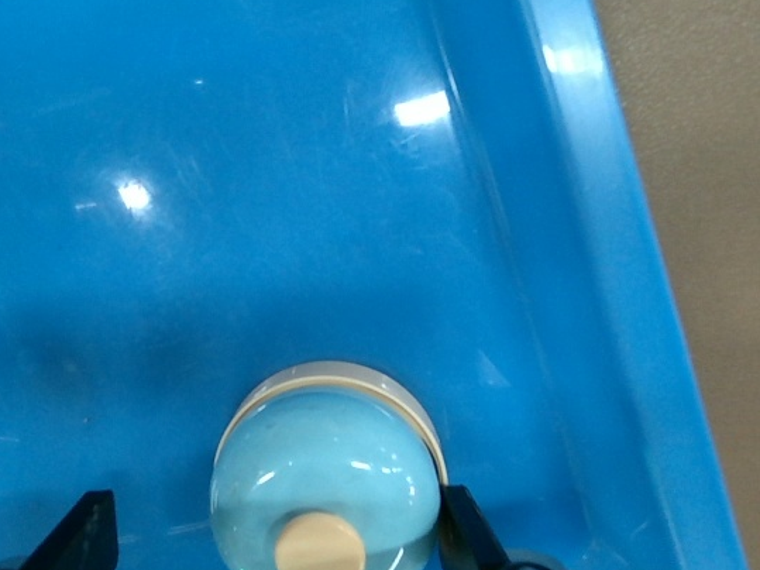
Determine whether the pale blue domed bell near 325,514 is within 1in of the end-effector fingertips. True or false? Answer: false
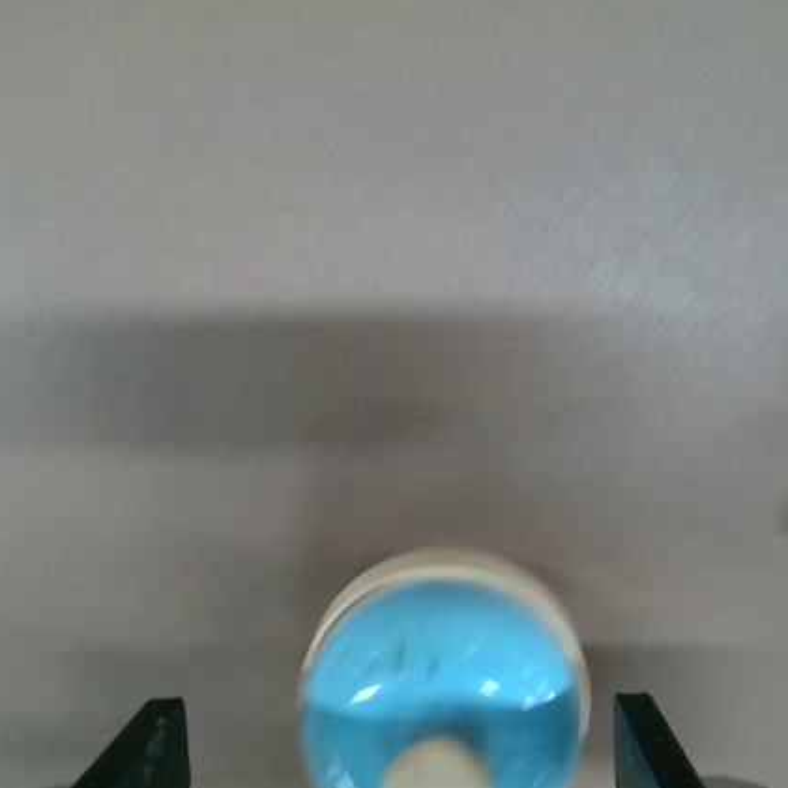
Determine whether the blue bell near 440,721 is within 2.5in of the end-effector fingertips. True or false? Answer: true
